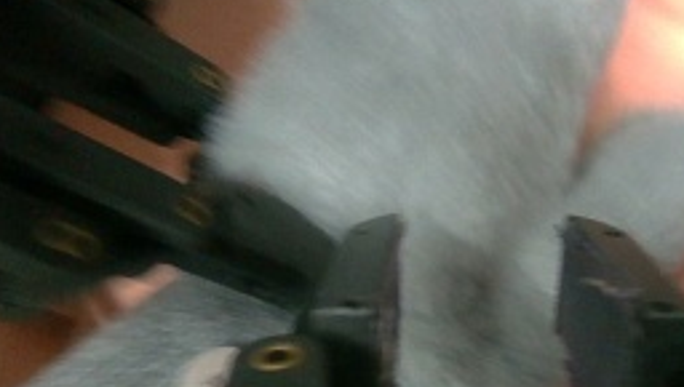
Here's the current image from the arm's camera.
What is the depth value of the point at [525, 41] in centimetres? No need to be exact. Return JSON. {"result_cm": 14}
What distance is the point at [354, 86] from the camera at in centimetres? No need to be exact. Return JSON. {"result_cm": 13}
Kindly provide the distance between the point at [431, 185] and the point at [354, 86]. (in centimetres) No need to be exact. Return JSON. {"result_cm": 3}
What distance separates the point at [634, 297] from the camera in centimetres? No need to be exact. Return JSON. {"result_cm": 7}
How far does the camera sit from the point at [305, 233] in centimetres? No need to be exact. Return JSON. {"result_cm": 12}
